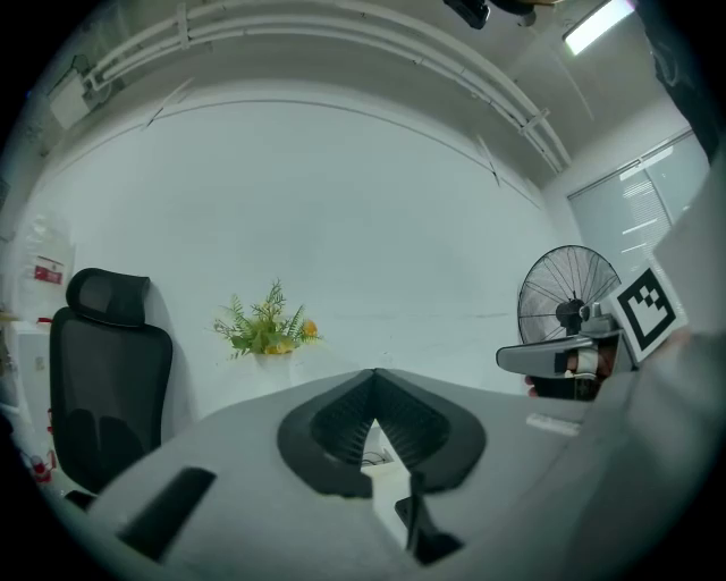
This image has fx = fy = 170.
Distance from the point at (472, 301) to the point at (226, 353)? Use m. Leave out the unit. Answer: 0.872
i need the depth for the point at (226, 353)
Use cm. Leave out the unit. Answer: 36.1
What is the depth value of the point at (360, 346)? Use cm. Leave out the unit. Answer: 48.0
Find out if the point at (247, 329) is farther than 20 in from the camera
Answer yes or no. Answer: No.
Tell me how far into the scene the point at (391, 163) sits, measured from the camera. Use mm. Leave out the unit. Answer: 661
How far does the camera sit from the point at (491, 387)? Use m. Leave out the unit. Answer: 0.612
